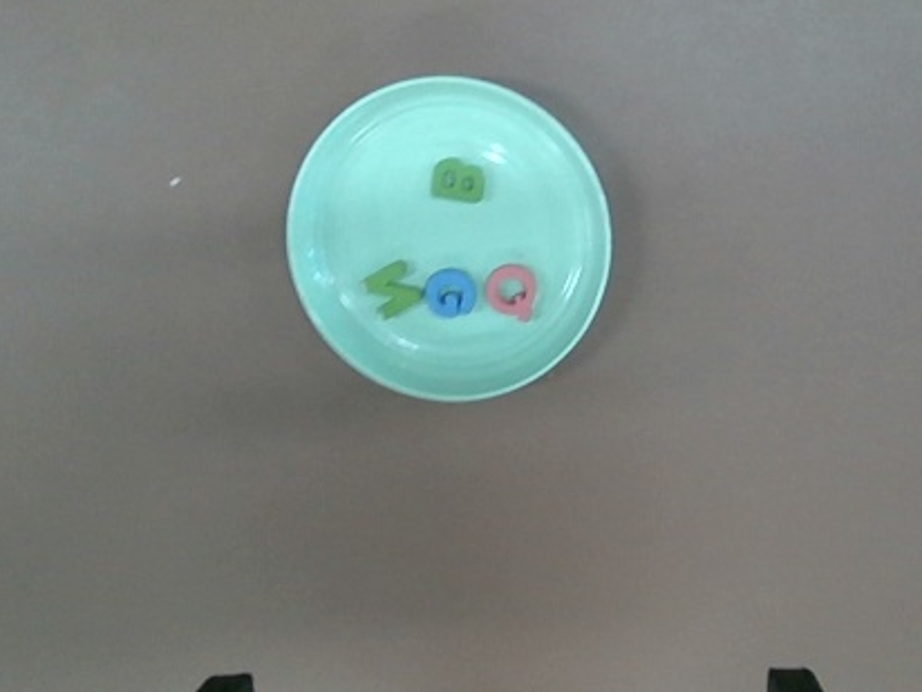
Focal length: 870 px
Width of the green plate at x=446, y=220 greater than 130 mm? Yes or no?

yes

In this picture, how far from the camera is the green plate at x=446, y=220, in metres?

approximately 0.549 m

